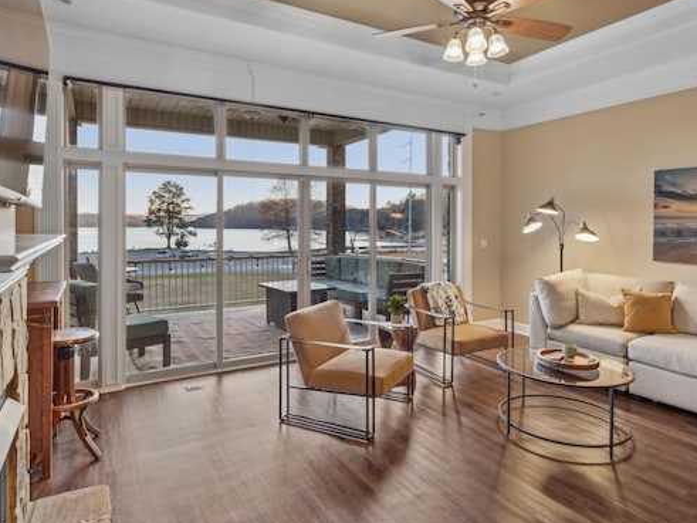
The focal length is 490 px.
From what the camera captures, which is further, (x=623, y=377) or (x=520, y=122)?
(x=520, y=122)

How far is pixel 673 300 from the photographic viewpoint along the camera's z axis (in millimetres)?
4366

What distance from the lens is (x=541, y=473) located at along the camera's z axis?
287 centimetres

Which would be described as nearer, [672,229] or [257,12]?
[257,12]

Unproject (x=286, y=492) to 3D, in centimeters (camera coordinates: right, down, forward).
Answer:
(-34, 127, 271)

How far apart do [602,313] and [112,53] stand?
4982mm

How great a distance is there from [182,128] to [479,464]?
3.84 m

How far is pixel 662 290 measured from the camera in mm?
4542

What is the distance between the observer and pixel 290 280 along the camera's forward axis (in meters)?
5.38

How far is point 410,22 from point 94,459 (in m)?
4.10

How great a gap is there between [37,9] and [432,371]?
4054 mm

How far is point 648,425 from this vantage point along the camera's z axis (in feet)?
11.7

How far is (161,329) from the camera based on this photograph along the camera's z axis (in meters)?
4.70

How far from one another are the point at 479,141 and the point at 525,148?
0.60 meters

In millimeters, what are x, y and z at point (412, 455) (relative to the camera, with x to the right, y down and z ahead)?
(411, 1239, 3120)

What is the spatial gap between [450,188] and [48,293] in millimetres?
4812

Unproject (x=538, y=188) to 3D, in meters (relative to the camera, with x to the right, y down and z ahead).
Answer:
(2.41, -0.92, 6.15)

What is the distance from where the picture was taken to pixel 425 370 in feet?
15.8

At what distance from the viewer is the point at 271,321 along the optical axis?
5.46 metres

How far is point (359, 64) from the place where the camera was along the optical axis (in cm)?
478

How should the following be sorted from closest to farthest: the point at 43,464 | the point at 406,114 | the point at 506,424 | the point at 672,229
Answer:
the point at 43,464, the point at 506,424, the point at 672,229, the point at 406,114

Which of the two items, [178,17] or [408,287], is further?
[408,287]

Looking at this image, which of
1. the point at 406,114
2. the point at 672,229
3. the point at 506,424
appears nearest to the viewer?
the point at 506,424
